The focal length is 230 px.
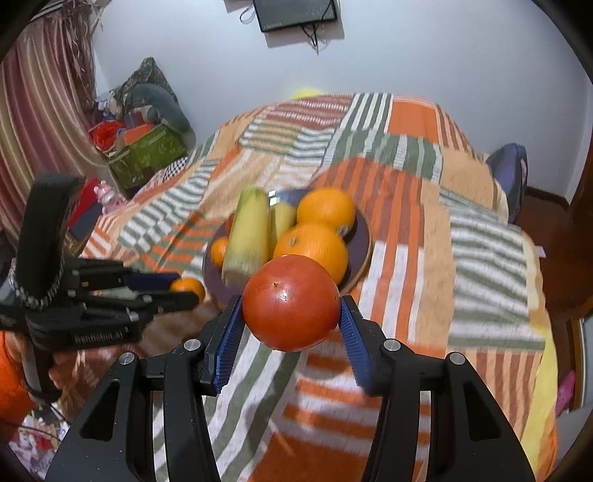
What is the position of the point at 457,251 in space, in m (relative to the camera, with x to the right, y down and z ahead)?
(0.176, 0.006, 0.193)

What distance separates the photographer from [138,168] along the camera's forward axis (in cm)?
117.5

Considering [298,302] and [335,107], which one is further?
[335,107]

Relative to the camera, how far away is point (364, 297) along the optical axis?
187 millimetres

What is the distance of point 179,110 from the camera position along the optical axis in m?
1.225

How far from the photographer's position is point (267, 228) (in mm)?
208

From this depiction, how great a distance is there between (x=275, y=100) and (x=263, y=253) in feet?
4.156

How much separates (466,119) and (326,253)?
1341mm

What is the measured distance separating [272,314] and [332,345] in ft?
0.315

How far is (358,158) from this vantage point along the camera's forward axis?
0.339 meters

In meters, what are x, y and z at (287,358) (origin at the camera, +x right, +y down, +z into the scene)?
(-0.002, 0.091, 0.170)

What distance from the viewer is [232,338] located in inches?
3.48

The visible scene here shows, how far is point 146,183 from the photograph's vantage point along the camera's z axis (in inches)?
39.52

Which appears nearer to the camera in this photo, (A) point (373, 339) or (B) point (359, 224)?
(A) point (373, 339)

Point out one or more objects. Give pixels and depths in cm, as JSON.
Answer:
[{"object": "red tomato", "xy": [292, 302], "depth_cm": 9.7}]

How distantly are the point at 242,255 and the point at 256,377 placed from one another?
100 millimetres

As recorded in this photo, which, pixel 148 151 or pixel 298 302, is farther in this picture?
pixel 148 151

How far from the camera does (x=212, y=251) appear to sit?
244 millimetres
